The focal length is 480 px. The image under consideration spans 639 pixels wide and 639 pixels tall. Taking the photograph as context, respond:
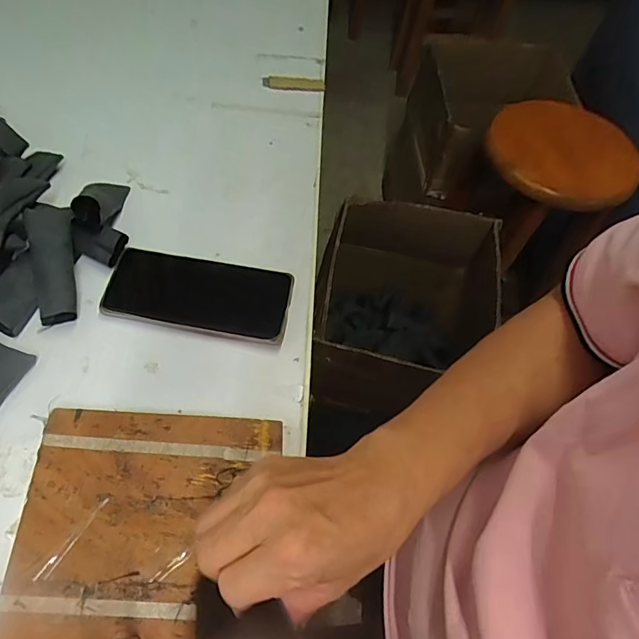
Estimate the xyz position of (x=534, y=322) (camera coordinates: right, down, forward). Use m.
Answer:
(0.138, 0.005, 0.335)

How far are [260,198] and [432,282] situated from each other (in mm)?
647

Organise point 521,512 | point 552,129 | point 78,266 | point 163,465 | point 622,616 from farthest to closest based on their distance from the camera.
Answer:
point 552,129, point 78,266, point 163,465, point 521,512, point 622,616

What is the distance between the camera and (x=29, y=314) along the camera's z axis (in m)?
0.383

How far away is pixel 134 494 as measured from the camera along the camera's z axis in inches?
12.12

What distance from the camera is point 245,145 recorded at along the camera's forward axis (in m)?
0.547

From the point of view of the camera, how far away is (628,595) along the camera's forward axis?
0.197 m

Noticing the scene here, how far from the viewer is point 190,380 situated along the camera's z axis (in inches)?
14.87

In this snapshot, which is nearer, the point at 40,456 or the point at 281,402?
the point at 40,456

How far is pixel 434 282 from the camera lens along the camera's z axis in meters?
1.086

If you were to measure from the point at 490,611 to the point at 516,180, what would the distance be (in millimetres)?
815

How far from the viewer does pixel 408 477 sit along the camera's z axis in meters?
0.243

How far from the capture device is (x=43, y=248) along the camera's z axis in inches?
15.50

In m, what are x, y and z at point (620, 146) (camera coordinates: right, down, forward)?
(0.517, -0.294, 0.959)

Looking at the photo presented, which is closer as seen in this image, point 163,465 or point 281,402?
point 163,465

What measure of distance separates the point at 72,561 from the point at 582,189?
975 millimetres

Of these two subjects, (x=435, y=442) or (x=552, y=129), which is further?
(x=552, y=129)

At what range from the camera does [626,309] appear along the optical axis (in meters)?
0.269

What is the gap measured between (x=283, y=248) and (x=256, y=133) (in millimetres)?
158

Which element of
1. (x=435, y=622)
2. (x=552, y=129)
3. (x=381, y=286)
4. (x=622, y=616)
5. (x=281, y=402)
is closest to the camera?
(x=622, y=616)

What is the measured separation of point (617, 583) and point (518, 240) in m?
0.846

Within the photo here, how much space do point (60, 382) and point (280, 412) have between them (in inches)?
7.08

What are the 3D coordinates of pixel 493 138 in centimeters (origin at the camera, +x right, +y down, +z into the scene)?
(29.0, -30.2, 91.1)
